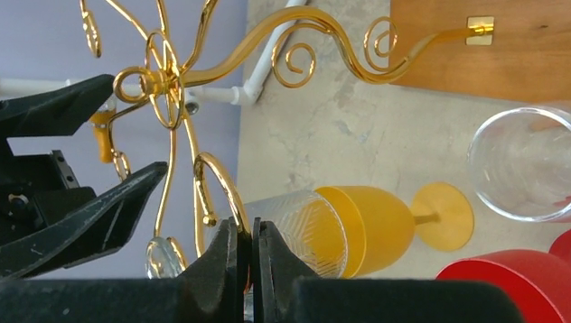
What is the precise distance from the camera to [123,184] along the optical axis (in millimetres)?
264

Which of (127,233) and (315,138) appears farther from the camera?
(315,138)

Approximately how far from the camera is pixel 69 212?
0.277m

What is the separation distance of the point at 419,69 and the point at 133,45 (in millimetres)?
483

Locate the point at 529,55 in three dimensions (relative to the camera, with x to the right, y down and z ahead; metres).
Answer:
(0.208, -0.091, 0.345)

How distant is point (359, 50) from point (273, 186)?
28.3 cm

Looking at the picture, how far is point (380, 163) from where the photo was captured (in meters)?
0.505

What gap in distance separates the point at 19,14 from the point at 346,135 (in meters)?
0.526

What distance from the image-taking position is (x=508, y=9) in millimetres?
355

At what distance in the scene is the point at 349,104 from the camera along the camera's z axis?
54.3 centimetres

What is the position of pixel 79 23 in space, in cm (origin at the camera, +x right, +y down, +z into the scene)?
(-33.7, -22.8, 60.9)

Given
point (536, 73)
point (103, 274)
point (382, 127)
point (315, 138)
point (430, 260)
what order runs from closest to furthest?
point (536, 73)
point (430, 260)
point (382, 127)
point (315, 138)
point (103, 274)

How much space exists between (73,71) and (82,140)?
11.6 centimetres

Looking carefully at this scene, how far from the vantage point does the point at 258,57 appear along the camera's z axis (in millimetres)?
716

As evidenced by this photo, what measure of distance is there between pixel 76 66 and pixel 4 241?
0.459 metres

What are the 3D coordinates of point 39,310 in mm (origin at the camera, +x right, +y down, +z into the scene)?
(-20, 12, 31)

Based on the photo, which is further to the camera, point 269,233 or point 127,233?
point 127,233

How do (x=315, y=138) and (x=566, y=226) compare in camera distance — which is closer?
(x=566, y=226)

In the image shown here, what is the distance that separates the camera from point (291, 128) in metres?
0.648

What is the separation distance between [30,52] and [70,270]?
1.236ft

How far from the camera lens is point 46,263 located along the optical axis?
242mm

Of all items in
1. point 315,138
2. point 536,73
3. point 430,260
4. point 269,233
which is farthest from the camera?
point 315,138

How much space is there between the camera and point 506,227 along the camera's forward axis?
1.276ft
